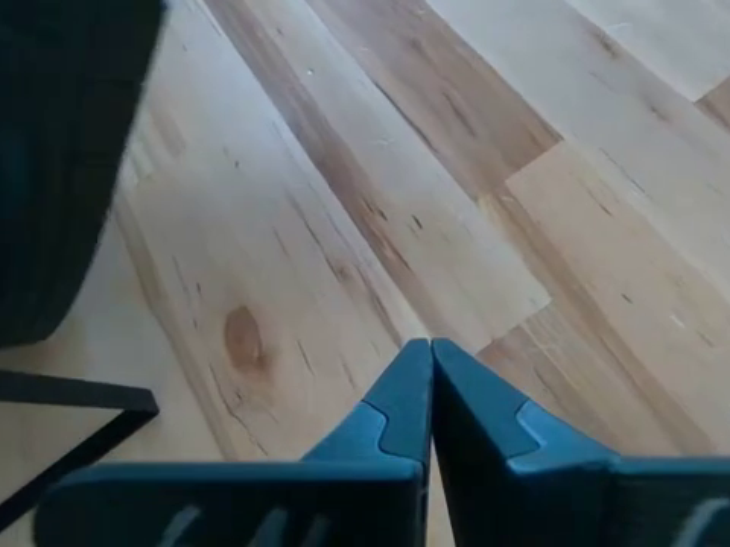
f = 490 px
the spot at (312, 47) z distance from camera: 0.250 m
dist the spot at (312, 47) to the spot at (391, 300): 0.141 m
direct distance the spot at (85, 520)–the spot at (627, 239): 0.183 m
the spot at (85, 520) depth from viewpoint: 0.036 m
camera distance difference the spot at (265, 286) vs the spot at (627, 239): 0.040 m
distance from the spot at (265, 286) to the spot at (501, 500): 0.168 m
